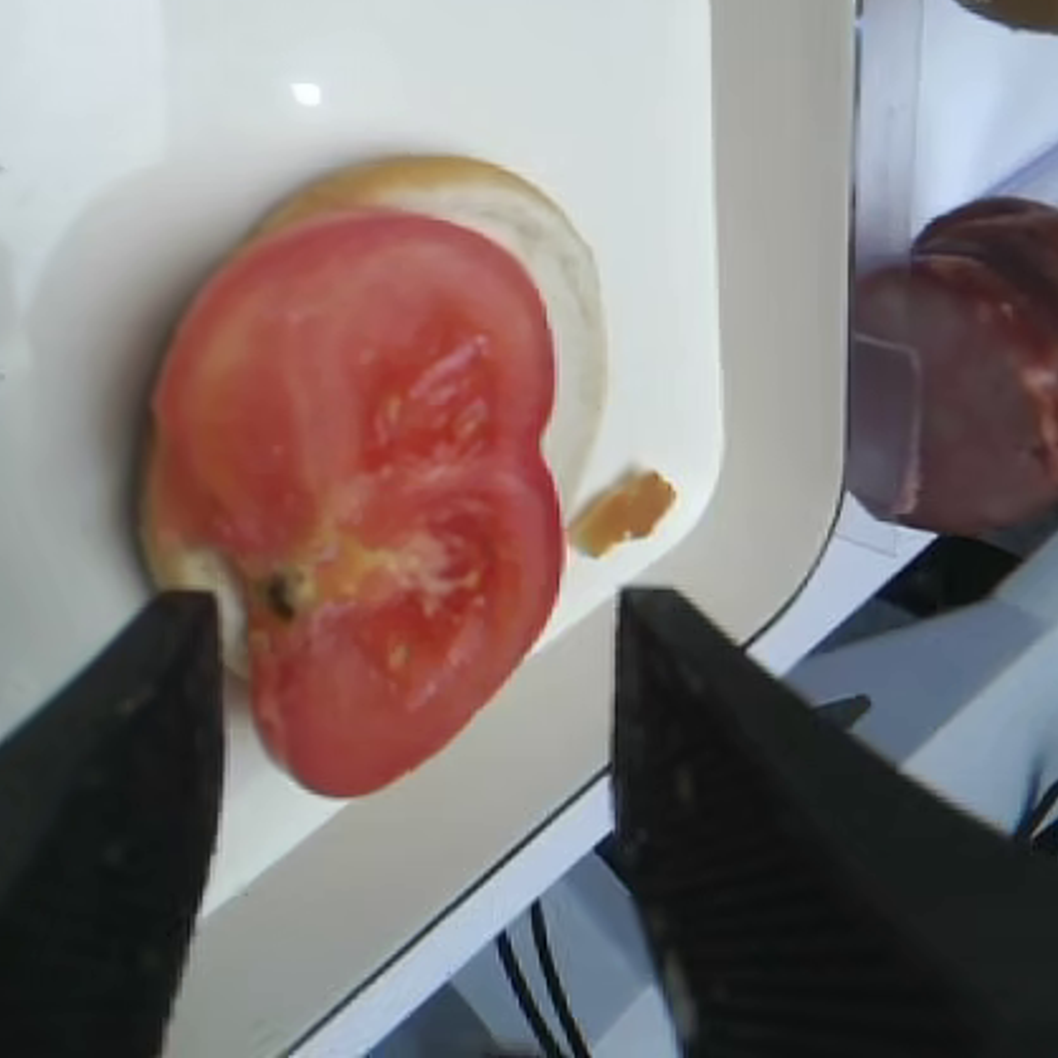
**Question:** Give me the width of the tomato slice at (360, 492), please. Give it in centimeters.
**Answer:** 5.9 centimeters.

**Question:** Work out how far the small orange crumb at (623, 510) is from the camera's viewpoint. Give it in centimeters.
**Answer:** 24.7 centimeters.

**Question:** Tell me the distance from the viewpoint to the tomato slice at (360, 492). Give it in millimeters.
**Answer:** 162 millimeters.

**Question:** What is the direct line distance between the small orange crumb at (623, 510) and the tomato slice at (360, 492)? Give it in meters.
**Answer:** 0.099 meters.

